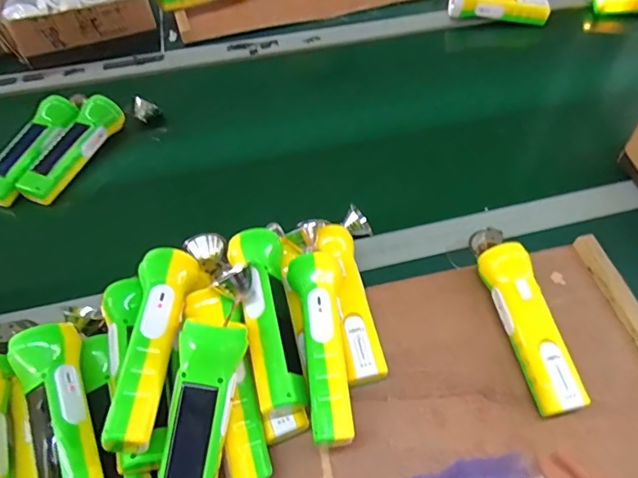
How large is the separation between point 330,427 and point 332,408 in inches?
0.55

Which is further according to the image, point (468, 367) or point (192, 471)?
point (468, 367)

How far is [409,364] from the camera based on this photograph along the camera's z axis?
453mm

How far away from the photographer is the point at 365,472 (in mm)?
404

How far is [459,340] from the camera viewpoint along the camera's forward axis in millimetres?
463

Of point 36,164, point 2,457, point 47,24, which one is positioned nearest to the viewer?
point 2,457

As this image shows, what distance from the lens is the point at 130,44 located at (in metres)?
0.768

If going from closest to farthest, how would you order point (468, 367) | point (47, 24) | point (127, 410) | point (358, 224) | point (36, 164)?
point (127, 410) < point (468, 367) < point (358, 224) < point (36, 164) < point (47, 24)

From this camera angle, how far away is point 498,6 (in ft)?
2.559

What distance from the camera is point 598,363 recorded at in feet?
1.473

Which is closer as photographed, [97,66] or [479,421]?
[479,421]

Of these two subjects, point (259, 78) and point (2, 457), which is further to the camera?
point (259, 78)

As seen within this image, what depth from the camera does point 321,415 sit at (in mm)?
364

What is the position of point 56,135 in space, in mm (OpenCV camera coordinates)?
(-340, -134, 633)

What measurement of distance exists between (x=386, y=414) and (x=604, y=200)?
0.385 metres

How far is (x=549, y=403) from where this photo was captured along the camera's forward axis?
1.323 feet

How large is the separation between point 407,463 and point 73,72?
2.392 ft

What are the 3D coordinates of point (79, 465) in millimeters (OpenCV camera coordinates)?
(-178, 170, 364)

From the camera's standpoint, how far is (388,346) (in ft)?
1.515

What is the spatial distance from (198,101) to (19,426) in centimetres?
50.4

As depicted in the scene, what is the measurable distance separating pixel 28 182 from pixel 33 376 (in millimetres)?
301

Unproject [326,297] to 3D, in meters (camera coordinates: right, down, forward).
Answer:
(0.007, 0.052, 0.414)

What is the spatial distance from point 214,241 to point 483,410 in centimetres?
30.8
